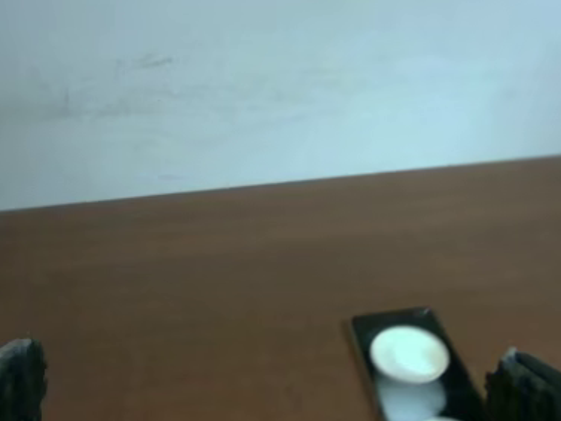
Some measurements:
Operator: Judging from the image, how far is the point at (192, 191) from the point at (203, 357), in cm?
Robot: My estimate is 30.3 centimeters.
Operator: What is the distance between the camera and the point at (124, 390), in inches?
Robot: The camera is 14.2 inches from the point at (124, 390).
